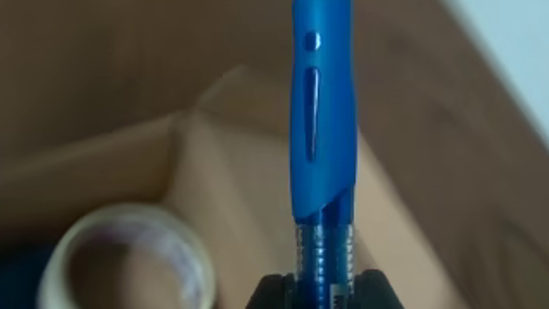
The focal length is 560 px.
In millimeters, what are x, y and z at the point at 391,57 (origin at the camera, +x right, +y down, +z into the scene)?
(110, -91, 515)

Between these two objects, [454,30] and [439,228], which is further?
[454,30]

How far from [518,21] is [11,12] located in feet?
1.454

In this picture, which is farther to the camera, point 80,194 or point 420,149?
point 420,149

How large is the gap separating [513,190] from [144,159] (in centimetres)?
31.7

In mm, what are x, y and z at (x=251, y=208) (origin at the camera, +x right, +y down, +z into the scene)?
(-11, 28, 308)

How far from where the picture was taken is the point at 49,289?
12.10 inches

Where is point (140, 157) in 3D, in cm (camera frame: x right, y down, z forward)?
(-7.3, 0.1, 31.9)

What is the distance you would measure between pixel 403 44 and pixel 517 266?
228 mm

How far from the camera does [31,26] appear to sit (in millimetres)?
442

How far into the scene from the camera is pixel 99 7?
465 millimetres

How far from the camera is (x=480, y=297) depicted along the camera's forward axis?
1.355 ft

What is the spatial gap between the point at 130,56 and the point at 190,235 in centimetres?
17.1

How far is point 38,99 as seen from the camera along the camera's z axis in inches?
16.27

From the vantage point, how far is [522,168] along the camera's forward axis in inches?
19.08

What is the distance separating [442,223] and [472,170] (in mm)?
64

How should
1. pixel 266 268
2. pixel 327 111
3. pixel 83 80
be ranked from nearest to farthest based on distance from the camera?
pixel 327 111
pixel 266 268
pixel 83 80

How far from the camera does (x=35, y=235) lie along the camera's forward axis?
1.094 ft

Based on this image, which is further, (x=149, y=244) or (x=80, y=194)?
(x=149, y=244)

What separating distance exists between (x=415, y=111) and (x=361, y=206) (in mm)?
132

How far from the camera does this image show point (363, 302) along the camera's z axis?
0.274 feet

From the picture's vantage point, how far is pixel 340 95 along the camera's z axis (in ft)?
0.299

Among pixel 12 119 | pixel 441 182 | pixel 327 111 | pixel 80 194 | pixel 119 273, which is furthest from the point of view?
pixel 441 182
